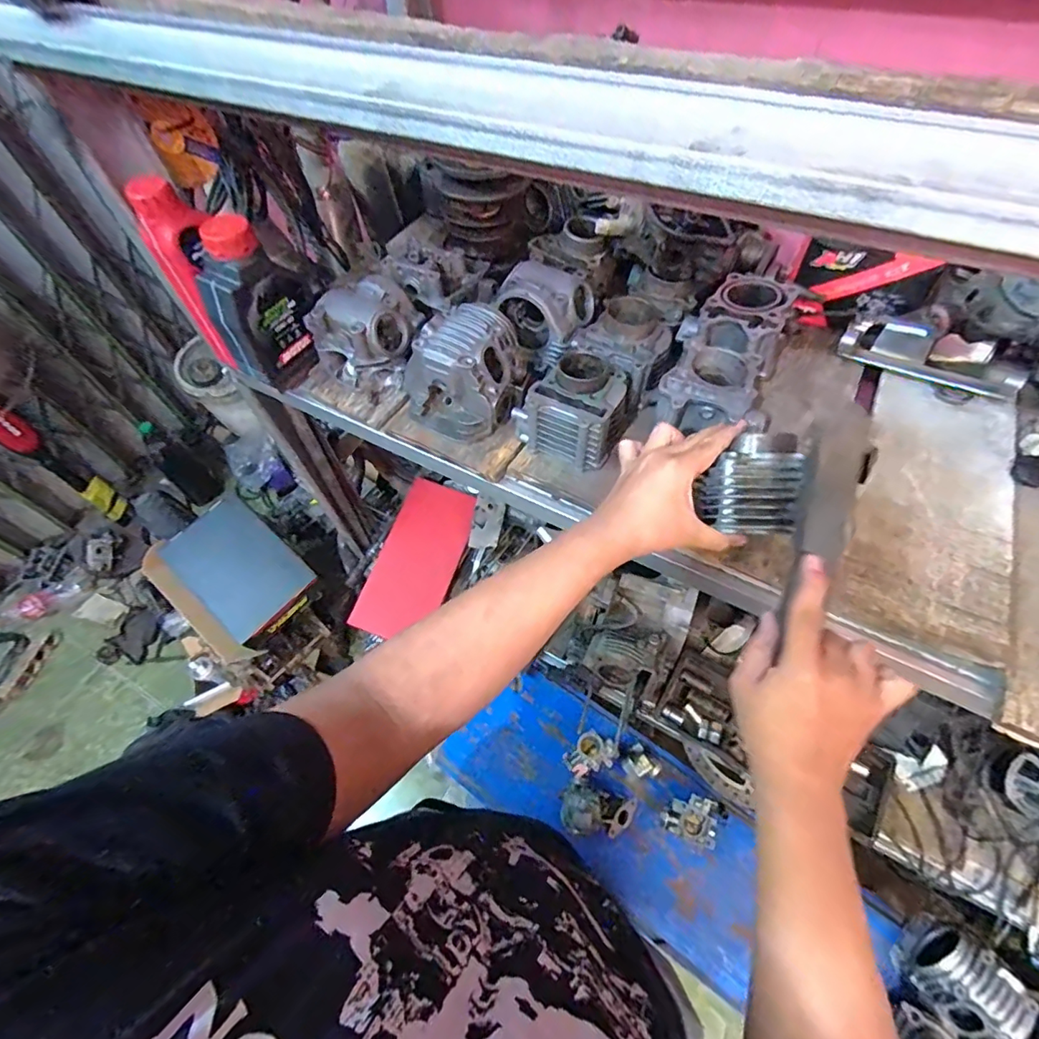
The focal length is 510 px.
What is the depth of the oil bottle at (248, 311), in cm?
63.8
